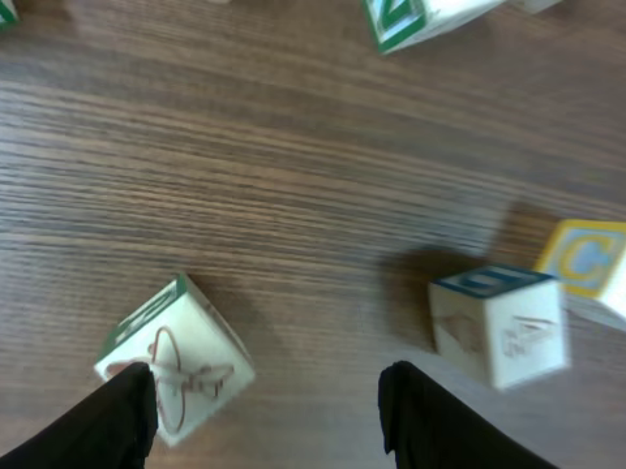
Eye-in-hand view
1. How far should you strafe to line up with the cream cube at (622, 272), in inches? Return JSON. Use signs: + is right.
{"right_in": 4.6}
2. Along the tool's pointing axis, how far past the tip is the white cube at (498, 313), in inches? Return JSON.
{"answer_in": 1.4}
3. How far should the end effector advance along its axis to be level with the cream cube at (622, 272), in inches? Return JSON.
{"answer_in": 1.9}
